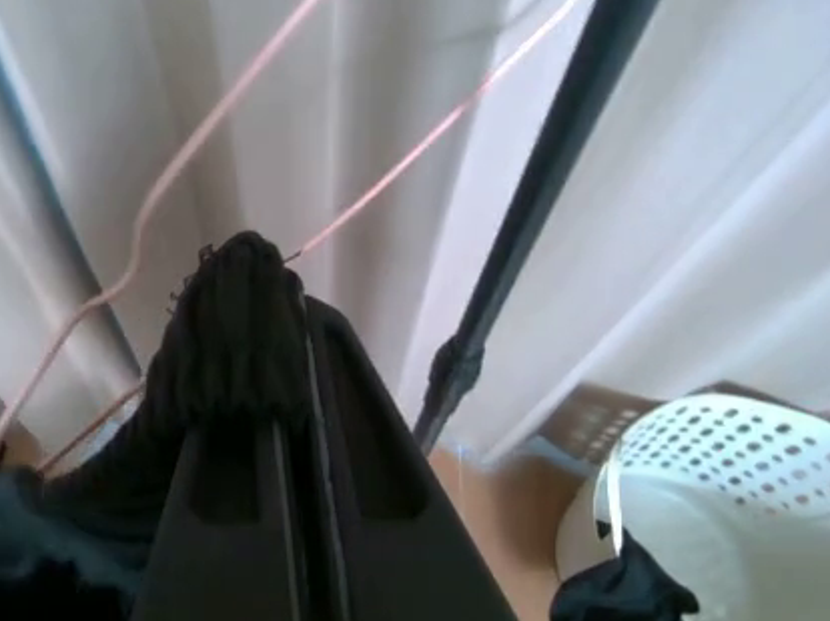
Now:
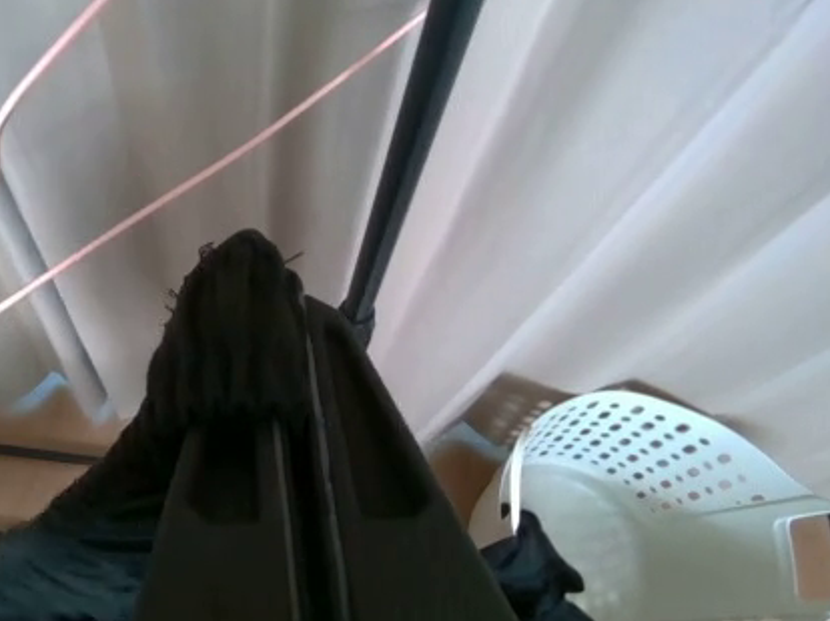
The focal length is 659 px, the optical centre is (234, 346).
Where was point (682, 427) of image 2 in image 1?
[783, 428]
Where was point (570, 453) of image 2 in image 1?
[657, 461]
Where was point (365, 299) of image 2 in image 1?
[476, 336]
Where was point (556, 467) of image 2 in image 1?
[643, 477]
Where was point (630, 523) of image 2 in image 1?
[730, 532]
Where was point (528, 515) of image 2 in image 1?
[626, 533]
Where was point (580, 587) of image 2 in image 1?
[694, 608]
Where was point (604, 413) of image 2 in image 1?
[694, 418]
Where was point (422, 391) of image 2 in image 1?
[494, 407]
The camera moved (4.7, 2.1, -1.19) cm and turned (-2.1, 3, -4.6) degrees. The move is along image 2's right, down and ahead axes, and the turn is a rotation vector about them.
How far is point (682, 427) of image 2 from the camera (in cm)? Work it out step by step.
Match in image 1: (783, 428)
Lens distortion: small
Without the rotation = (783, 428) rotated by (2.1, -3, 4.6) degrees = (718, 441)
Parallax in x = 718 - 682 = 36 px
Pixels from centre = 718 - 234 = 484 px
Depth = (focal length * move right - pixels from centre * move ahead) / parallax = (659 * 4.7 - 484 * (-1.19)) / 36 = (3097.3 - (-575.96)) / 36 = 3673.26 / 36 = 102.0 cm
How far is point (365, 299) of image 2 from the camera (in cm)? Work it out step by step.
Match in image 1: (476, 336)
Lens distortion: small
Without the rotation = (476, 336) rotated by (2.1, -3, 4.6) degrees = (439, 330)
Parallax in x = 439 - 365 = 74 px
Pixels from centre = 439 - 234 = 205 px
Depth = (focal length * move right - pixels from centre * move ahead) / parallax = (659 * 4.7 - 205 * (-1.19)) / 74 = (3097.3 - (-243.95)) / 74 = 3341.25 / 74 = 45.2 cm
